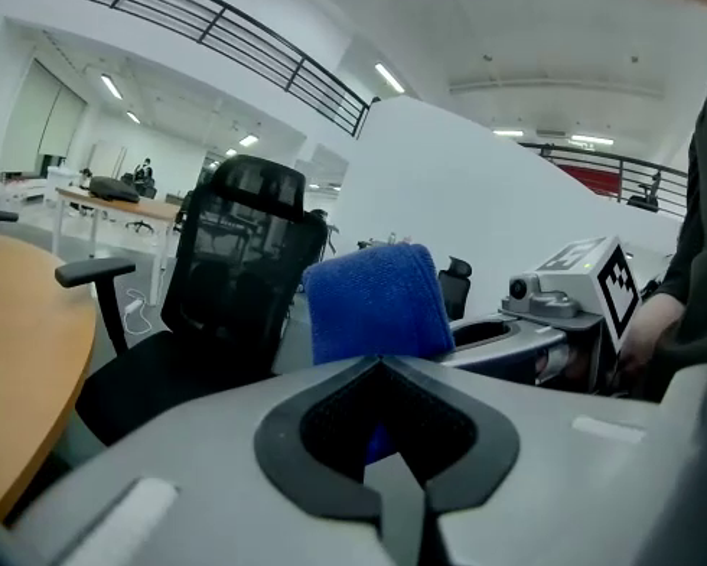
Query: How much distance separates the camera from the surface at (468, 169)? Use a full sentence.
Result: Measured from the camera, the surface at (468, 169) is 2.10 m away.
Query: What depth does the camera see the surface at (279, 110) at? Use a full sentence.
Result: The surface at (279, 110) lies at roughly 2.65 m from the camera.
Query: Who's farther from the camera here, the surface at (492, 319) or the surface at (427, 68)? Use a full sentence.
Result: Checking the surface at (492, 319) against the surface at (427, 68), the farther from the camera turns out to be the surface at (427, 68).
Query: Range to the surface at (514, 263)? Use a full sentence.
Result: The z-distance from the camera to the surface at (514, 263) is 1.77 m.
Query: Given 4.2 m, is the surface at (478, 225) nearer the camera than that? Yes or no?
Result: yes
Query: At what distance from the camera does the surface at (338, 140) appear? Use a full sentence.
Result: Along the camera's viewing axis, the surface at (338, 140) is 3.43 m out.
